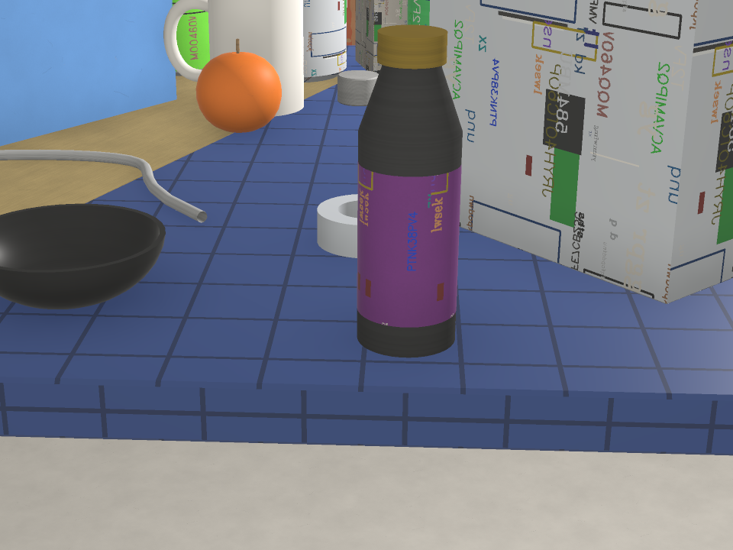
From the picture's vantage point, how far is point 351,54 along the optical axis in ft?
3.90

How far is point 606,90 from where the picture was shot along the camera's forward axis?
0.63 metres

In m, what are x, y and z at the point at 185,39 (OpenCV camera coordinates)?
(-0.154, -0.201, 1.083)

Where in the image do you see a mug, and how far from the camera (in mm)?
(255, 35), 944 mm

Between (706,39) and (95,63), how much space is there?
19.88 inches

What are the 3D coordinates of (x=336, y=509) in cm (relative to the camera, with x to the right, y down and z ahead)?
(-4.5, 35.4, 190.9)

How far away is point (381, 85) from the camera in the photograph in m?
0.54

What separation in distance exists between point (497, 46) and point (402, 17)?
0.42 metres

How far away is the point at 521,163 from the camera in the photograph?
68.7 cm

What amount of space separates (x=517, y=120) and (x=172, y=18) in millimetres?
390

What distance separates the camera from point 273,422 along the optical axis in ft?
1.81

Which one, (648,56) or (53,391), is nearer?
(53,391)

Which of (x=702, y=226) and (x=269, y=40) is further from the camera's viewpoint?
(x=269, y=40)

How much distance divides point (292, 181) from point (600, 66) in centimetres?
25.4

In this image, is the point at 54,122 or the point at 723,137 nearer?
the point at 723,137

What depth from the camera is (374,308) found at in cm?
57.0

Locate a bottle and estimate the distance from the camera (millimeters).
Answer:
[408,198], 545 millimeters

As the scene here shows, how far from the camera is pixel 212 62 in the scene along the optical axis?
0.91 m

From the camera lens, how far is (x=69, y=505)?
6.282 feet
